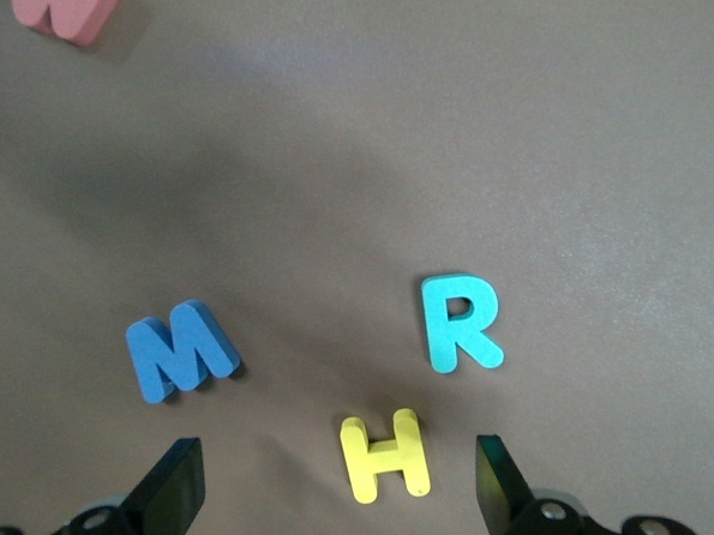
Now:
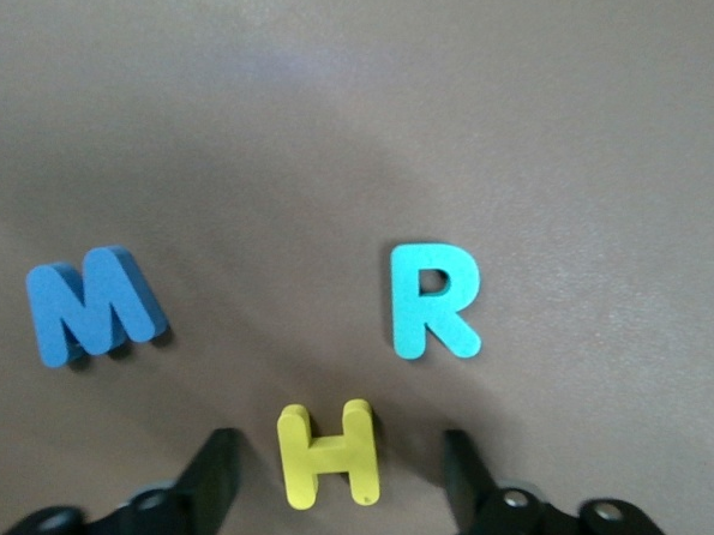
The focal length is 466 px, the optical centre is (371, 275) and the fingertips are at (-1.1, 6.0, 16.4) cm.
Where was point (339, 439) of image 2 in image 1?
[392, 443]
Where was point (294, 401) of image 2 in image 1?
[351, 414]
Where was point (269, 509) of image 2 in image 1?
[340, 504]
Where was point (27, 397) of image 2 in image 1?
[133, 429]
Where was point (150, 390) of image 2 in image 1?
[232, 415]
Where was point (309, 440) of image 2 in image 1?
[367, 446]
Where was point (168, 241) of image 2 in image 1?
[235, 292]
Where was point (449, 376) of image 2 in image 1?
[480, 383]
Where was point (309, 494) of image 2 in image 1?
[371, 490]
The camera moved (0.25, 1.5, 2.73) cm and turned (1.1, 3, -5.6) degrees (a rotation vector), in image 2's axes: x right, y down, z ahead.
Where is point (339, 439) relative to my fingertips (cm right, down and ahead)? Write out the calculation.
Match in image 1: (392, 443)
Lens distortion: small
Without the rotation = (392, 443) rotated by (-1.1, -3, 5.6) degrees = (351, 453)
Parallax in y = 453 - 439 = 14 px
Pixels from centre = 453 - 275 = 178 px
Depth = (focal length * move down - pixels from centre * move ahead) / parallax = (466 * 1.5 - 178 * 2.73) / 14 = (699 - 485.94) / 14 = 213.06 / 14 = 15.2 cm
Right of the camera = (x - centre x) * depth / focal length = (339 - 371) * 15.2 / 466 = -1.0 cm
Down from the camera = (y - centre y) * depth / focal length = (439 - 275) * 15.2 / 466 = 5.3 cm
Offset = (right, down, depth) - fingertips = (-1.0, 5.3, 15.2) - (-1.1, 6.0, 16.4) = (0.1, -0.7, -1.2) cm
Would closing now pinch that exact spot? yes
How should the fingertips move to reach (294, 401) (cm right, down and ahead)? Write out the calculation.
Match in image 1: (351, 414)
Lens distortion: small
Without the rotation = (351, 414) rotated by (-1.1, -3, 5.6) degrees = (312, 421)
Parallax in y = 421 - 401 = 20 px
Pixels from centre = 421 - 275 = 146 px
Depth = (focal length * move down - pixels from centre * move ahead) / parallax = (466 * 1.5 - 146 * 2.73) / 20 = (699 - 398.58) / 20 = 300.42 / 20 = 15.0 cm
Right of the camera = (x - centre x) * depth / focal length = (294 - 371) * 15.0 / 466 = -2.5 cm
Down from the camera = (y - centre y) * depth / focal length = (401 - 275) * 15.0 / 466 = 4.1 cm
Offset = (right, down, depth) - fingertips = (-2.5, 4.1, 15.0) - (-1.1, 6.0, 16.4) = (-1.4, -1.9, -1.4) cm
Would closing now pinch that exact spot? no
